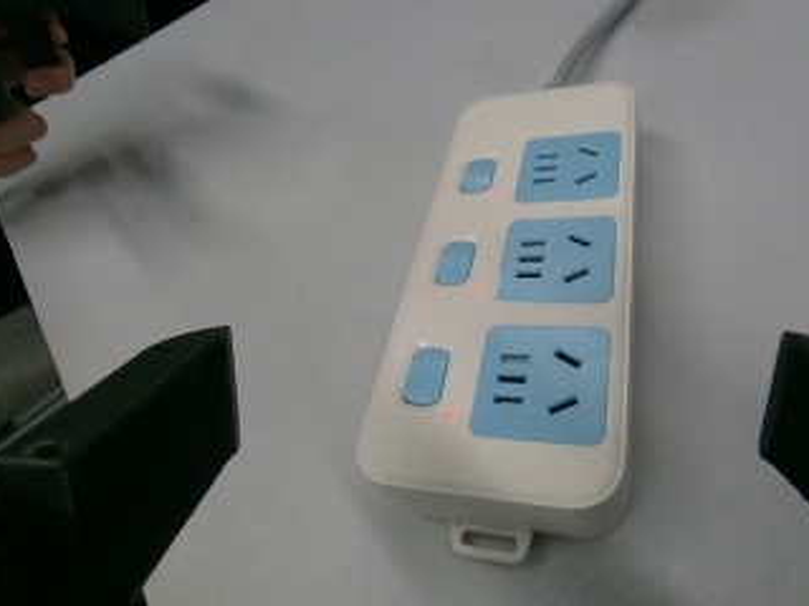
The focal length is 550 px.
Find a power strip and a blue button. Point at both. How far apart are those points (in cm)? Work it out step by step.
Power strip: pixel (491, 445), depth ≈ 13.9 cm
Blue button: pixel (428, 364), depth ≈ 15.9 cm
Difference in the image plane ≈ 2.4 cm
Depth difference = 15.9 - 13.9 = 2.0 cm
Total distance = √(difference in the image plane² + depth difference²) = √(2.4² + 2.0²) = 3.1 cm
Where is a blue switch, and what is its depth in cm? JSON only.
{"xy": [458, 251], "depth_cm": 18.3}
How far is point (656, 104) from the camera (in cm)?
24.1
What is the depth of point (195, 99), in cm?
39.5
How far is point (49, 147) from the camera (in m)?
0.425
